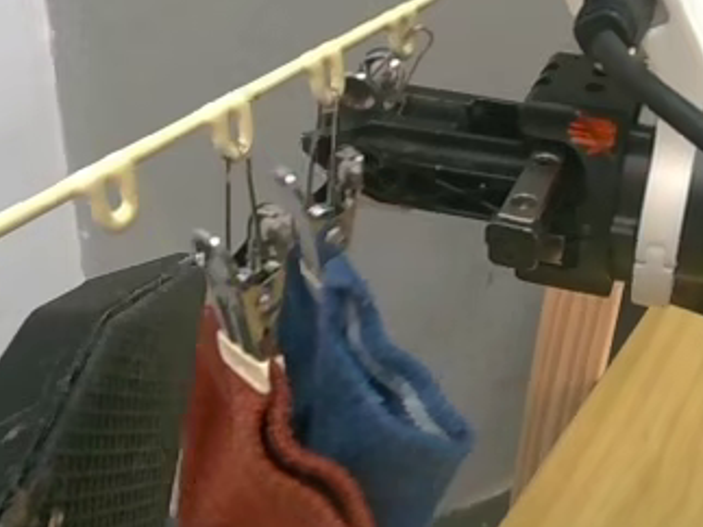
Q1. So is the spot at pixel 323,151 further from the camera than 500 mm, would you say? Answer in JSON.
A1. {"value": false}

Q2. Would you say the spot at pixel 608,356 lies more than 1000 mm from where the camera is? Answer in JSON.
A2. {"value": false}

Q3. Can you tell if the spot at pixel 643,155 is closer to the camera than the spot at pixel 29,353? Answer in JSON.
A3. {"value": false}

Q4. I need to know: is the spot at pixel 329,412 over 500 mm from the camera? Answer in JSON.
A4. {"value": false}

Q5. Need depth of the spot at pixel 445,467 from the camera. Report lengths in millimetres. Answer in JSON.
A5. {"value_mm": 232}

